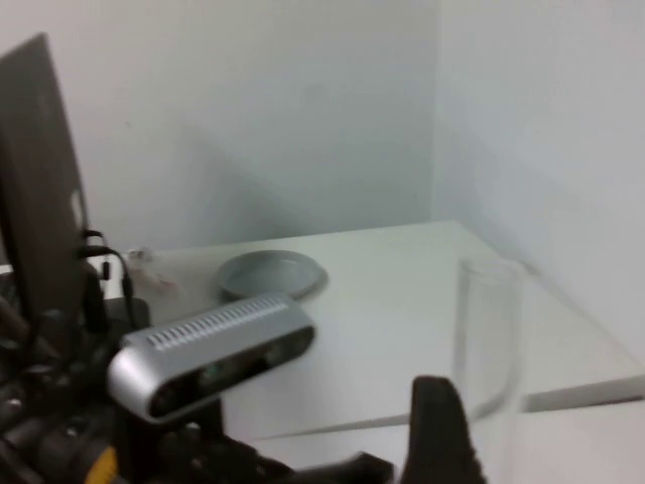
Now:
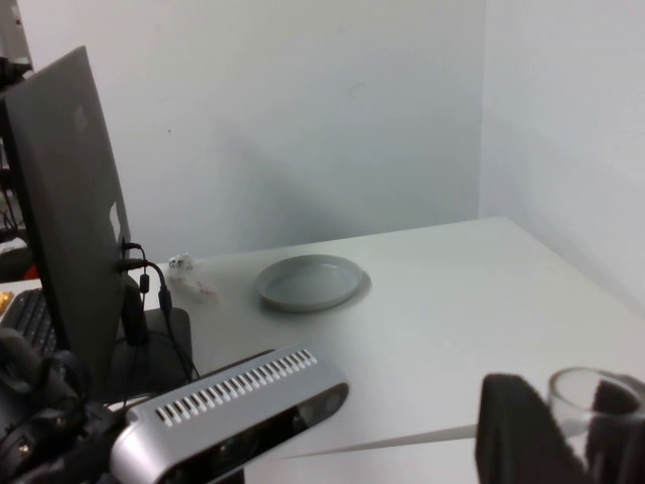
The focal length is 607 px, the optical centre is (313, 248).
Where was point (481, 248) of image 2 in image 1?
[434, 249]
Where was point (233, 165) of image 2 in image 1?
[196, 160]
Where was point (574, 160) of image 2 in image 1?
[523, 169]
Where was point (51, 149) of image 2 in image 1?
[22, 133]
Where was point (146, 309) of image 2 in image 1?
[106, 297]
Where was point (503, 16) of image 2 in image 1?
[461, 29]
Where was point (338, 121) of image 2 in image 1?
[301, 121]
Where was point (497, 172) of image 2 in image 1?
[451, 178]
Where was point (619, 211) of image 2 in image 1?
[561, 217]
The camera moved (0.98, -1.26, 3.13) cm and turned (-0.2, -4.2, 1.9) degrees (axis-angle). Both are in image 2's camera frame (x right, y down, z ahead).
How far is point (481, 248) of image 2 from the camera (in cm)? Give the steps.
Match in image 1: (434, 249)
Lens distortion: small
Without the rotation = (434, 249) rotated by (0.2, 4.2, -1.9) degrees = (481, 242)
Parallax in y = 242 - 248 = -6 px, too small to triangulate
Depth ≈ 112.2 cm
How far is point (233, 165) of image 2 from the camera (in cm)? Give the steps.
Match in image 1: (196, 160)
Lens distortion: small
Without the rotation = (196, 160) rotated by (0.2, 4.2, -1.9) degrees = (239, 162)
Parallax in x = 239 - 233 = 6 px, too small to triangulate
Depth ≈ 129.2 cm
